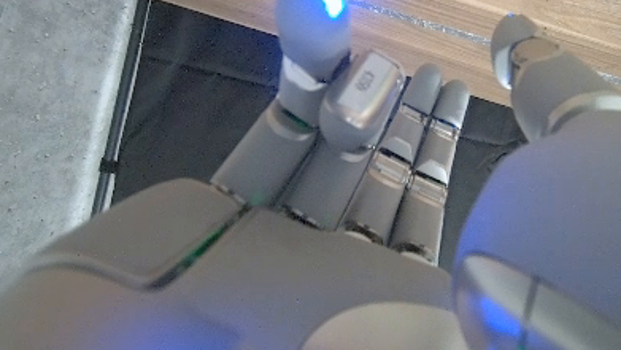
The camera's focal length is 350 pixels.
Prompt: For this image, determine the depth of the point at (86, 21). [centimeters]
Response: 68.5 cm

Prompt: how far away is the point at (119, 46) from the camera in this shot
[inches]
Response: 29.9 in

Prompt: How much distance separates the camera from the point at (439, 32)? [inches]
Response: 15.8 in

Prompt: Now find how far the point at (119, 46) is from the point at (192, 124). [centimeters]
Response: 19.2 cm

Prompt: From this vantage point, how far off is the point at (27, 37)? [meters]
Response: 0.608 m

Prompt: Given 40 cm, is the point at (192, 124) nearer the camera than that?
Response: nope

